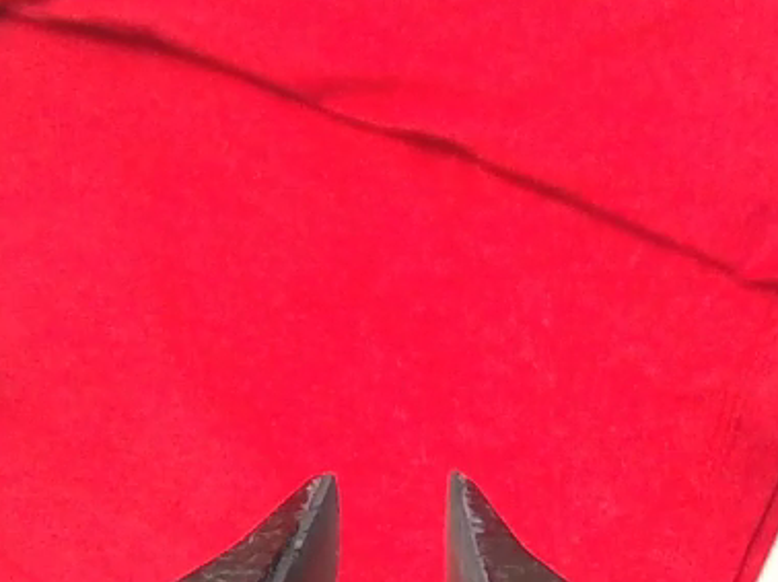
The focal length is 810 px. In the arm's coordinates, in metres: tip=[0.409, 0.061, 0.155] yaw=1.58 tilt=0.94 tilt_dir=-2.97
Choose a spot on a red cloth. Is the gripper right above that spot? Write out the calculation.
Red cloth: pixel (390, 200)
Where the gripper would land: (495, 467)
Error right in the picture ≈ -0.038 m
Error up in the picture ≈ 0.098 m
Picture right, in the arm's axes = (cos(yaw), sin(yaw)) = (cos(1.58), sin(1.58)) = (-0.009, 1.000)
Picture up, in the arm's axes = (-sin(yaw), cos(yaw)) = (-1.000, -0.009)
Move = error right × picture right + error up × picture up = -0.038 × (-0.009, 1.000) + 0.098 × (-1.000, -0.009) = (-0.098, -0.039) m
New position = tip + move = (0.409, 0.061) + (-0.098, -0.039) = (0.311, 0.022) m
Distance to move = √((-0.098)² + (-0.039)²) = 0.105 m
Lined up (within 0.02 m)? 0.105 ≥ 0.02, so no
